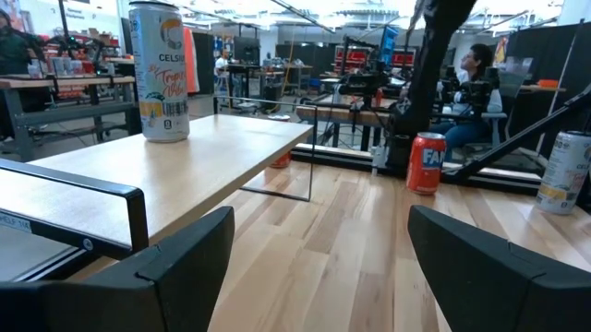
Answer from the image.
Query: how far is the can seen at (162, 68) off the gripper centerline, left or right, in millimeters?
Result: left by 163 millimeters
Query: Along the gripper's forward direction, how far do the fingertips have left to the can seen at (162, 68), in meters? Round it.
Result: 0.25 meters
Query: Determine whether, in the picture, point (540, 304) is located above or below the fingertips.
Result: below
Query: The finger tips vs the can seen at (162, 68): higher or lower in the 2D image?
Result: lower
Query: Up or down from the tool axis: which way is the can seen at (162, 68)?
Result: up
